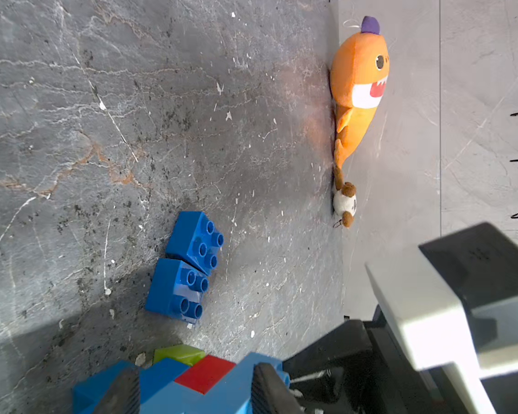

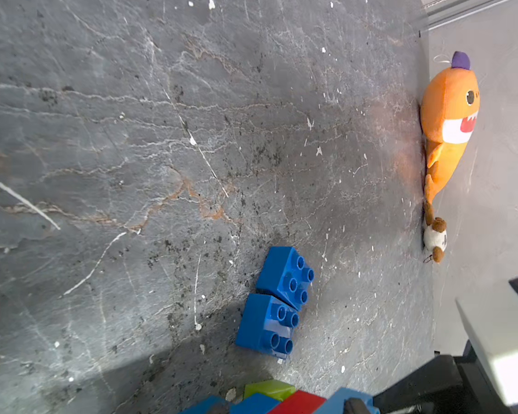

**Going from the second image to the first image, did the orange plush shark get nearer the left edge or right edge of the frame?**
Left edge.

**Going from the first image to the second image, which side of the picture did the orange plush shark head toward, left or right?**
Right.

